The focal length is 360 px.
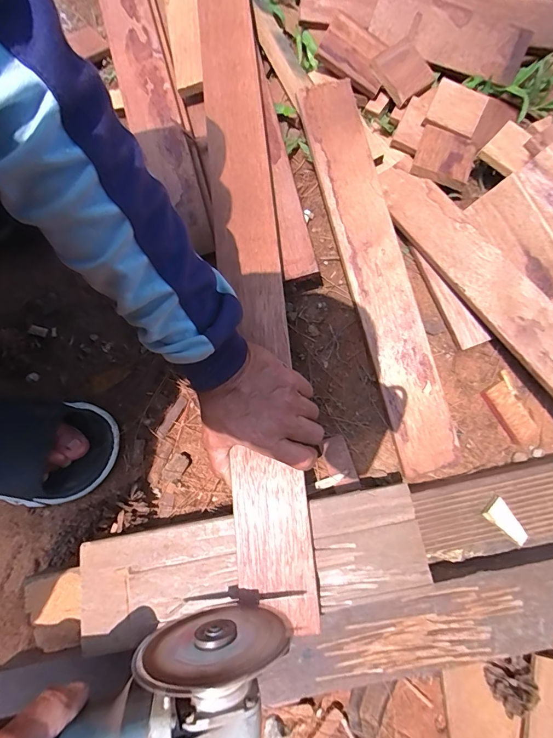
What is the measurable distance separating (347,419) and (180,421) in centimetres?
18.8

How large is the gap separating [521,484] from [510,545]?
0.189 ft

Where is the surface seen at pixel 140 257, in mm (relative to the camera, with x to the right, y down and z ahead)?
(-84, -69, 225)

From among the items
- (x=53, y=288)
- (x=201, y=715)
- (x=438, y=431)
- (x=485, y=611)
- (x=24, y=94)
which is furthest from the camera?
(x=53, y=288)

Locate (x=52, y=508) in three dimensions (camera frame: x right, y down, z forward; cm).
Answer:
(-24.4, 15.2, 39.5)

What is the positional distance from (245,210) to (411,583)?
0.395m

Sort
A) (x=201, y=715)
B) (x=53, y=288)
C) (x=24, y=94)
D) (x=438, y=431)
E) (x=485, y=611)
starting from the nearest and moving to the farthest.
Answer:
(x=24, y=94) < (x=201, y=715) < (x=485, y=611) < (x=438, y=431) < (x=53, y=288)

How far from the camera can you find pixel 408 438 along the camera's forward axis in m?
0.386

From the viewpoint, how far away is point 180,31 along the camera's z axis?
46.9cm

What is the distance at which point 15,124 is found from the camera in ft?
0.543

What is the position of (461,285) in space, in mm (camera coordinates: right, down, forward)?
(201, -90, 395)

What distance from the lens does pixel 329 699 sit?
351mm

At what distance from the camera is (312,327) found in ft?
1.411

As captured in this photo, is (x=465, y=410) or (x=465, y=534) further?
(x=465, y=410)

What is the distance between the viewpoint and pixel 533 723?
335mm

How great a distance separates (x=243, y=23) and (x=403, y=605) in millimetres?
668

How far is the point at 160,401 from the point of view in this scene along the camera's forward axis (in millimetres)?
412

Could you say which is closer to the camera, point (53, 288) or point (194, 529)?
point (194, 529)

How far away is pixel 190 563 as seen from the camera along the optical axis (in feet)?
1.064

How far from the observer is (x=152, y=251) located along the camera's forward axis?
22.9cm

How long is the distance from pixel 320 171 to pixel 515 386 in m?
0.327
